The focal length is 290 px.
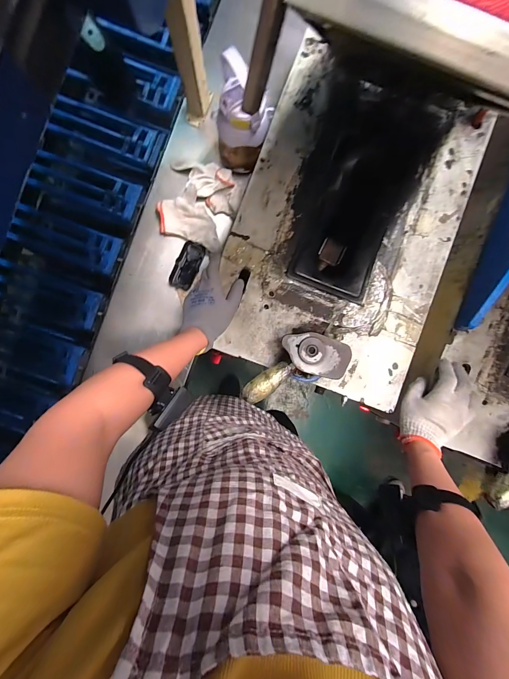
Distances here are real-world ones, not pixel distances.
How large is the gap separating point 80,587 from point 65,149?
1.090m

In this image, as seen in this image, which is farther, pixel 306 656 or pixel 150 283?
pixel 150 283

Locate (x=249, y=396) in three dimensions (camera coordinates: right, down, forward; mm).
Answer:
(-9, 89, 456)

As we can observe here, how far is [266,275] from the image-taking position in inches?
20.92

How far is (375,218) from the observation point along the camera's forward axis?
526 mm

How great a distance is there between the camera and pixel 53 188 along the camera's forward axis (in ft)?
2.866

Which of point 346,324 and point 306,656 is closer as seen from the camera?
point 306,656

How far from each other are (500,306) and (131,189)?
0.842m

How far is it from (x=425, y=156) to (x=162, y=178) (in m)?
0.556

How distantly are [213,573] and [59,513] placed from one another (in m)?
0.106

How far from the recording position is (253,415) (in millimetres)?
618

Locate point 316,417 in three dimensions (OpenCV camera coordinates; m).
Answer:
(0.301, 0.378, 1.405)

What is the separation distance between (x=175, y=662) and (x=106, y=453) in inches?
7.83

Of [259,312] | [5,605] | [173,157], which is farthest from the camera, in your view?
[173,157]

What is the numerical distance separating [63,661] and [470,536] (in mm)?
396

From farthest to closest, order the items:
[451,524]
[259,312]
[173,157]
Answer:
[173,157], [259,312], [451,524]

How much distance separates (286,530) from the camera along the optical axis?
227 millimetres

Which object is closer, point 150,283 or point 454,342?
point 454,342

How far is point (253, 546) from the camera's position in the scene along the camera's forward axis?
20.5 centimetres

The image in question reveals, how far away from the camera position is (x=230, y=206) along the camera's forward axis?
671 millimetres

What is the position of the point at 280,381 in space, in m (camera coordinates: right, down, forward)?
(0.041, 0.066, 0.457)

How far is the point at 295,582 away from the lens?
185 mm

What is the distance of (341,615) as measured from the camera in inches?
6.93
